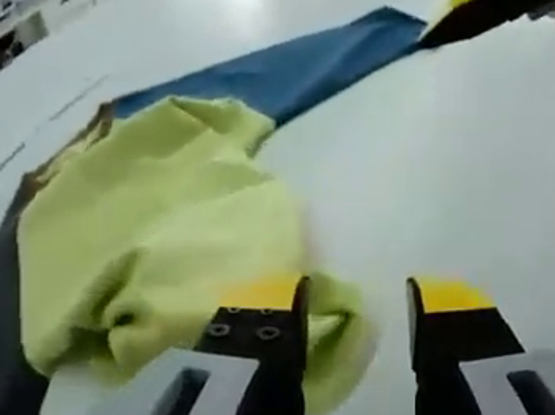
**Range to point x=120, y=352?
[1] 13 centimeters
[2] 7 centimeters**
1

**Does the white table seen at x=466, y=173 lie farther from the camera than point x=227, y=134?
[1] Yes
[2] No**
2

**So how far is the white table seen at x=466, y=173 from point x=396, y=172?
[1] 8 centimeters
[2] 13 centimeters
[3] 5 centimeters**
3

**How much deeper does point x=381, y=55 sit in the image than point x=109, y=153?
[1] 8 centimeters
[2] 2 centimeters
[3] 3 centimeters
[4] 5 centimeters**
4

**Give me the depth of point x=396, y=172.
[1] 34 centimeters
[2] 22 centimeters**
2

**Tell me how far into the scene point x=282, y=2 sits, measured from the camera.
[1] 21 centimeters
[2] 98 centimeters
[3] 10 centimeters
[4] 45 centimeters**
4

